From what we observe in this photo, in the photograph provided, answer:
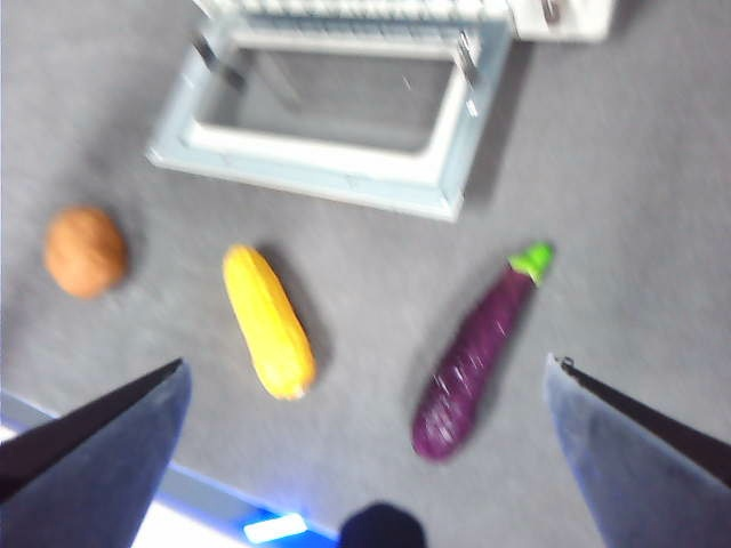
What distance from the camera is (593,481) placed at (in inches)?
4.31

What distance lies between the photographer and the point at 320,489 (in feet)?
1.287

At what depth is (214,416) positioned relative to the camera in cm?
43.3

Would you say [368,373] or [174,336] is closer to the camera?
[368,373]

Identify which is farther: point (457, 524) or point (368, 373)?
point (368, 373)

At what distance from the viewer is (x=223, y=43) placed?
495mm

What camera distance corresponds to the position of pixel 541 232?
0.382 metres

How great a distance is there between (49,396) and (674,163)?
0.570 metres

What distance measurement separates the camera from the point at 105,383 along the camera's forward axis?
47.6cm

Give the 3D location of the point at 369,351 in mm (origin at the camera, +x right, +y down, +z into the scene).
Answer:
(-4, 62, 404)

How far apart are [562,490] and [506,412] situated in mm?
59

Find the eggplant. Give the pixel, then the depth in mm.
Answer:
[478, 353], 349 mm

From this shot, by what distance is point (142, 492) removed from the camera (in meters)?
0.104

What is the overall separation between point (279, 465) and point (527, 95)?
0.353 m

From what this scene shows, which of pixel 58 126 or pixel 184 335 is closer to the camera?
pixel 184 335

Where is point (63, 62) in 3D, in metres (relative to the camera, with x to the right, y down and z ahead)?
(-0.362, -0.245, 0.601)

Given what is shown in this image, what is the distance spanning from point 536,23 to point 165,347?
40.3cm

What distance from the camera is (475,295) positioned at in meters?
0.389
